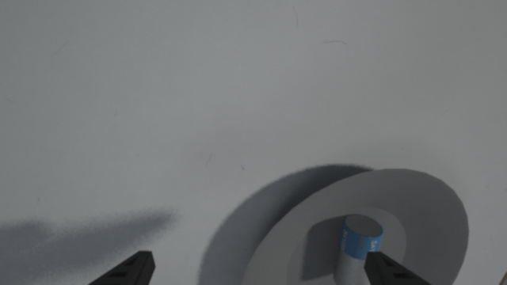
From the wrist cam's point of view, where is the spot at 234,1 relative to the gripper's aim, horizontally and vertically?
Move 13 millimeters left and 99 millimeters up.

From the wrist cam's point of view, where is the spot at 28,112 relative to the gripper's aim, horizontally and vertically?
Move 114 millimeters left and 50 millimeters up.

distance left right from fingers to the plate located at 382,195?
Just about 87 millimeters right.

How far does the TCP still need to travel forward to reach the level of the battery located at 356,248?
Roughly 47 millimeters.

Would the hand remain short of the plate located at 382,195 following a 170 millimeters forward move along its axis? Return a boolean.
False

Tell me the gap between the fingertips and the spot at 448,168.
About 177 millimeters from the spot at 448,168.

